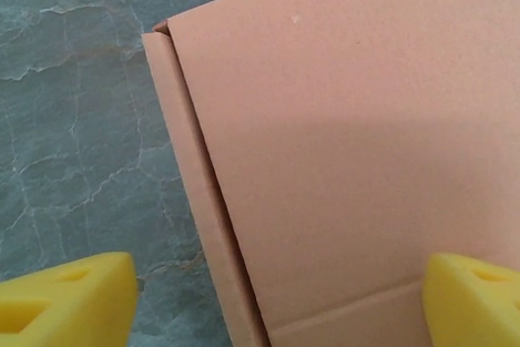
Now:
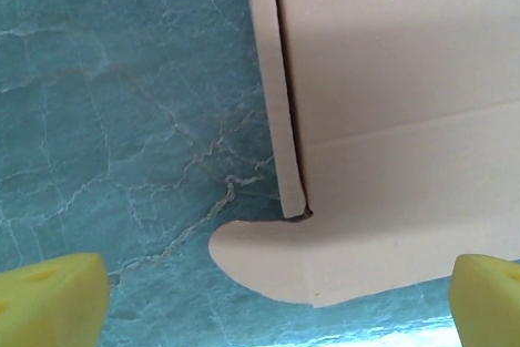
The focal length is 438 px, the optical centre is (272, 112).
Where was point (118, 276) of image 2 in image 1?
[142, 282]
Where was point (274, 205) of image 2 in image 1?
hidden
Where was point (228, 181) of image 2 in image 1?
hidden
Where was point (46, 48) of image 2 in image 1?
[83, 25]
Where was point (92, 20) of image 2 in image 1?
out of view
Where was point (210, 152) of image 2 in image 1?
hidden
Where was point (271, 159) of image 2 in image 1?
hidden
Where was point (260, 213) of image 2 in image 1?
hidden
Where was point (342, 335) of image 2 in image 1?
out of view
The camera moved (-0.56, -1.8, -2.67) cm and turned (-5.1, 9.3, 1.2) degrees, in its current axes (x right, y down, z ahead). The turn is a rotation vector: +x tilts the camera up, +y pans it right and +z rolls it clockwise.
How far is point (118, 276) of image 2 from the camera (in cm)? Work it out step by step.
Match in image 1: (142, 282)
Lens distortion: small
With the camera's turn undone = (142, 282) rotated by (5.1, -9.3, -1.2) degrees = (69, 251)
Shift in x = 69 - 118 = -49 px
Pixels from centre = 69 - 272 = -203 px
Depth = (focal length * move right - pixels from centre * move ahead) / shift = (438 * (-0.56) - (-203) * (-2.67)) / (-49) = (-245.28 - 542.01) / (-49) = -787.29 / (-49) = 16.1 cm
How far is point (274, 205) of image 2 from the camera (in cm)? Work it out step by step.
Match in image 1: hidden, so can't triangulate
Estimated depth: about 16.8 cm
